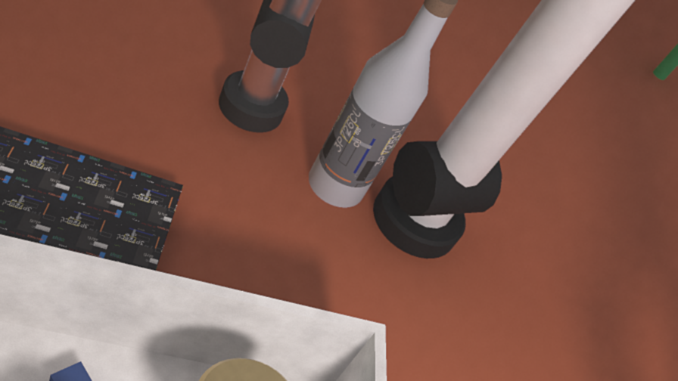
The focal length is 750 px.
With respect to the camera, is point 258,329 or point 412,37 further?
point 412,37

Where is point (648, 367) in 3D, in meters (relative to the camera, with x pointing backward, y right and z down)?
(-0.962, 0.396, 0.226)

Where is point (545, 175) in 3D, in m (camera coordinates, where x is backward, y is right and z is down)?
(-1.143, 0.314, -0.022)

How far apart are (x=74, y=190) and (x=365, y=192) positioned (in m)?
0.35

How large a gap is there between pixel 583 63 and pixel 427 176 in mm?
698

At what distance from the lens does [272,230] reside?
876 mm

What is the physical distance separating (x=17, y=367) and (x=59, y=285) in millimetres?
91

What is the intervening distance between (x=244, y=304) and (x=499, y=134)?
0.33m

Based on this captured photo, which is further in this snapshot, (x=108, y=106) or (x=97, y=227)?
(x=108, y=106)

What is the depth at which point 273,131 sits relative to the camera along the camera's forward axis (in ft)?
3.23

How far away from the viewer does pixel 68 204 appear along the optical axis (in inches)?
30.16

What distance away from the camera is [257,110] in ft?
3.10

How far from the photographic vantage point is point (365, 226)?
0.94 metres

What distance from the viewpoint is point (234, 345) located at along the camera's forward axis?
0.71 m

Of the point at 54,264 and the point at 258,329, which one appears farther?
the point at 258,329

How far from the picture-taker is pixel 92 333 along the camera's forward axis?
2.291ft

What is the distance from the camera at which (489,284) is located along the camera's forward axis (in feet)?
3.12
